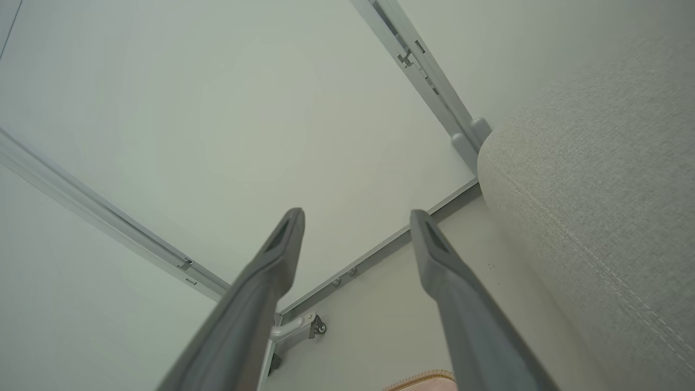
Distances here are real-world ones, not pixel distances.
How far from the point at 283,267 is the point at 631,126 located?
348mm

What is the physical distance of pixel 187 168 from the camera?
803 millimetres

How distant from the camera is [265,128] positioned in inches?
29.55

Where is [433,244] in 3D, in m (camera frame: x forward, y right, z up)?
(0.091, 0.030, -0.017)

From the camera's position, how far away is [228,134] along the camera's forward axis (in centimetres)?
75.6

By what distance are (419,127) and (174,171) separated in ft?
2.450

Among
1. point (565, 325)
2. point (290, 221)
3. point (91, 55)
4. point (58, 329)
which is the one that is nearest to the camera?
point (290, 221)

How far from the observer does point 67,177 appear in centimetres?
77.9

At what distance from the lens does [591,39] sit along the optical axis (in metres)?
0.619

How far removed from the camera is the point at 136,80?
2.251ft

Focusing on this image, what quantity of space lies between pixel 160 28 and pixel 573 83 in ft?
2.814

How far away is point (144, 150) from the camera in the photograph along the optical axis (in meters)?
0.777

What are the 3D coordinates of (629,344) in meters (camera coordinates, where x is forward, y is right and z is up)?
(0.191, 0.218, -0.116)

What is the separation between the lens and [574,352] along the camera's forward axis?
0.432 metres

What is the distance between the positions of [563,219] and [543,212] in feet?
0.091

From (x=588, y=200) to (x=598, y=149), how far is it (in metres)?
0.060

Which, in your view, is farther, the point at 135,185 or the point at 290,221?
the point at 135,185

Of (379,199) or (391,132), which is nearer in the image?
(391,132)

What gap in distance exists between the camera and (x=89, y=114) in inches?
28.55

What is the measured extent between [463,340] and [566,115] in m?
0.379

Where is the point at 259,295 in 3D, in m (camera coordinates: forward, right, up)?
(0.073, -0.024, -0.028)

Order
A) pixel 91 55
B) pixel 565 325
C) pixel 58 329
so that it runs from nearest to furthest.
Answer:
pixel 565 325
pixel 58 329
pixel 91 55

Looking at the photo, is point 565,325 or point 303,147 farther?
point 303,147
